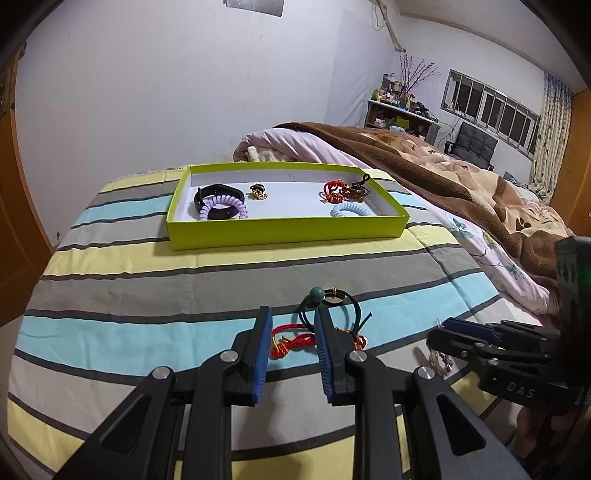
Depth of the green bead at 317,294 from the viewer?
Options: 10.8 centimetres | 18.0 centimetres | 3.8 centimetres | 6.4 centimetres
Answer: 18.0 centimetres
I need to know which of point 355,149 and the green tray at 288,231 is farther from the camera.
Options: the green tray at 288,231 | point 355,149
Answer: point 355,149
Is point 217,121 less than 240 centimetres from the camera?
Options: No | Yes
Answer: Yes
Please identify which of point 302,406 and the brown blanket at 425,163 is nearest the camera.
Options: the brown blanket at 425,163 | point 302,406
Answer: point 302,406
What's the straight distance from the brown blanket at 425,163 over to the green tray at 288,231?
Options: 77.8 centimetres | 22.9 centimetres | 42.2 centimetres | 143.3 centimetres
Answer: 77.8 centimetres
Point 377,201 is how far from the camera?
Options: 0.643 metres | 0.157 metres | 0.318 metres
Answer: 0.318 metres
